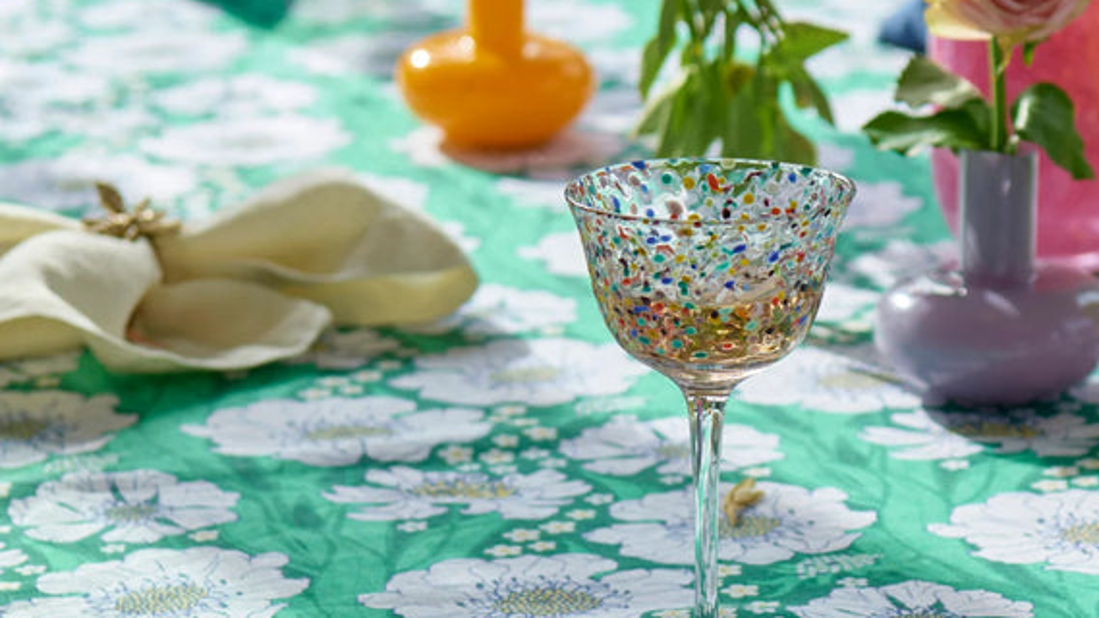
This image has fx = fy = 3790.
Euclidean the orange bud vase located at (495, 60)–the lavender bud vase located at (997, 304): 0.42m
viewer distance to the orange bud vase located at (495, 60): 1.89m
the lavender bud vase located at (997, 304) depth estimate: 1.56m
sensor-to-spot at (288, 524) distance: 1.47m
